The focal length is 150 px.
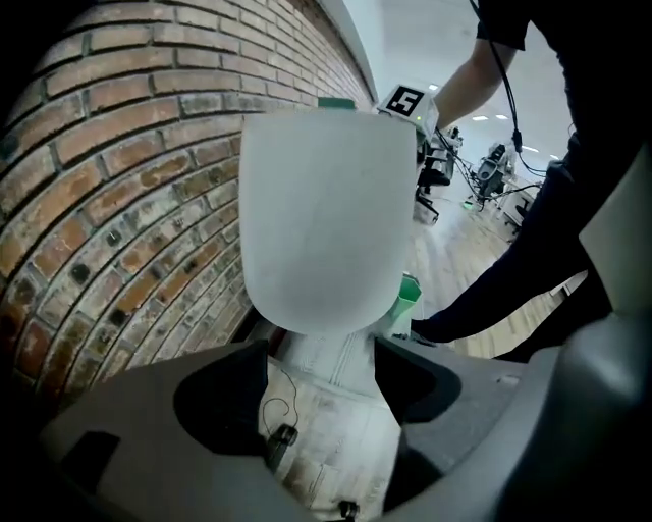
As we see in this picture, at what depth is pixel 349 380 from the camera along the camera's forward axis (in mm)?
266

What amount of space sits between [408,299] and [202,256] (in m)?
0.537

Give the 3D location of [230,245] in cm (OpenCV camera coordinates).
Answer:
(-29.8, -5.8, 44.1)

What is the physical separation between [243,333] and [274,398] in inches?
11.60

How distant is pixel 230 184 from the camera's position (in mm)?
368

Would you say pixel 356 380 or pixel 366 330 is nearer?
pixel 356 380

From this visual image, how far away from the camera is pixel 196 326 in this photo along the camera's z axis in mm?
360

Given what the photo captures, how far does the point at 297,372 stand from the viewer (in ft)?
0.762

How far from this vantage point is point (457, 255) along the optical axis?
3.725ft

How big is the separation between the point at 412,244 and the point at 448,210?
1.272 meters

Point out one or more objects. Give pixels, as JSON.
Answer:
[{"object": "white shade", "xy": [326, 225]}]

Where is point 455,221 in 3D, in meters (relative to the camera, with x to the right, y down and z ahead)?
(1.624, -0.525, 1.566)

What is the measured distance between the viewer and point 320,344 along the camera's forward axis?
318 millimetres

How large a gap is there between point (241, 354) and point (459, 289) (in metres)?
1.296

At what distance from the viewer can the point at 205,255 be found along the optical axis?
1.174 ft

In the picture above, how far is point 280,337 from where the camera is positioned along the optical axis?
0.315 meters

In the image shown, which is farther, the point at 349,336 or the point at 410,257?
the point at 410,257
